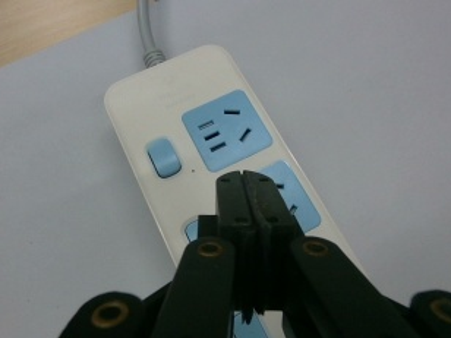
(1) If paint floods the photo upward from the bottom, does the blue rocker switch located at (163, 157) stay clear of it longer than the strip located at (188, 88)? Format: JSON
Solution: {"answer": "no"}
(2) Would the claim that the blue rocker switch located at (163, 157) is larger than the blue socket located at (227, 132) be incorrect for the real objects? Format: JSON
Solution: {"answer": "yes"}
(3) The left gripper takes the blue socket located at (227, 132) and the right gripper takes the blue rocker switch located at (163, 157), both held across their width. Which gripper is opened further, left arm or right arm? Format: JSON
Solution: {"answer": "left arm"}
